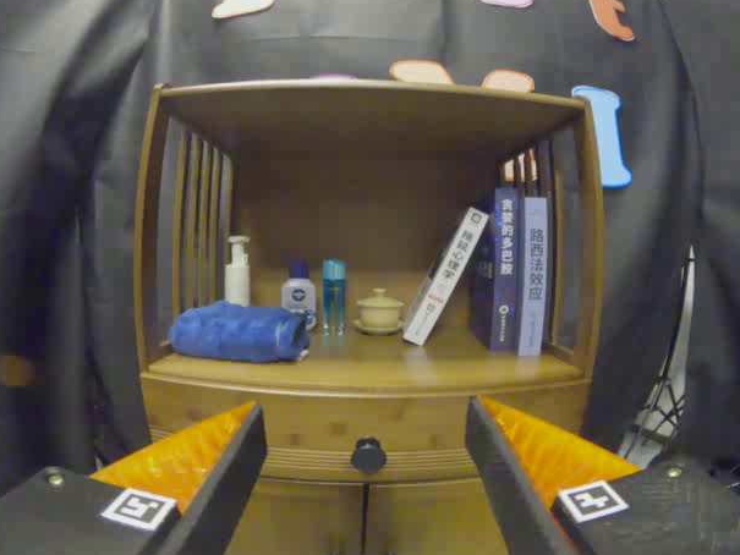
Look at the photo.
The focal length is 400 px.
Operator: What's the camera's distance to the counter near (432, 363)? Roughly is fine.
Robot: Roughly 509 mm.
Operator: What's the camera's distance to the small lidded cup near (379, 309)? Roughly is fine.
Robot: Roughly 663 mm.
Operator: What's the camera's distance to the shut drawer near (358, 424)? Roughly is fine.
Robot: Roughly 409 mm.
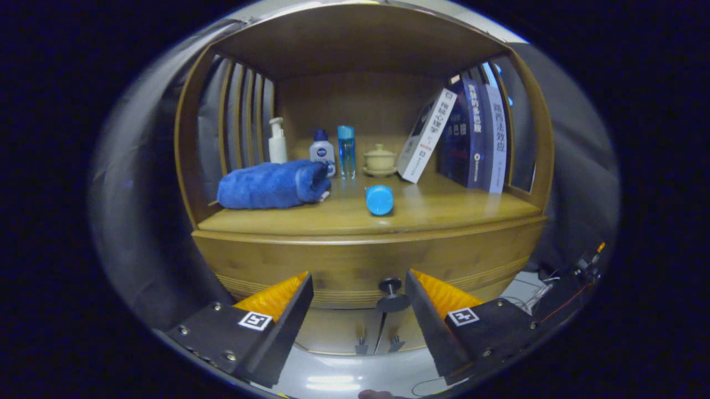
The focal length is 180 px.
Operator: What's the camera's distance to the countertop near (444, 213)? Roughly is fine.
Robot: Roughly 208 mm.
Operator: What's the camera's distance to the lidded cup near (380, 160)? Roughly is fine.
Robot: Roughly 392 mm.
Operator: What's the camera's distance to the white pump bottle near (277, 141)? Roughly is fine.
Robot: Roughly 365 mm.
